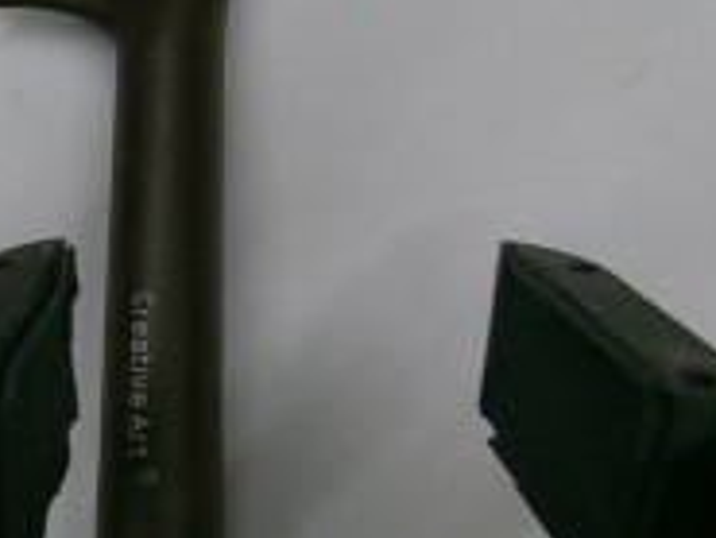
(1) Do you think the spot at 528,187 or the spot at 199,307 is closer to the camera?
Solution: Should be the spot at 199,307.
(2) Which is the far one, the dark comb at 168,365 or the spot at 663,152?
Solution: The spot at 663,152 is further.
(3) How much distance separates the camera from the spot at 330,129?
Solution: The spot at 330,129 sits about 148 mm away.
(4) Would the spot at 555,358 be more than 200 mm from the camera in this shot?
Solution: No.
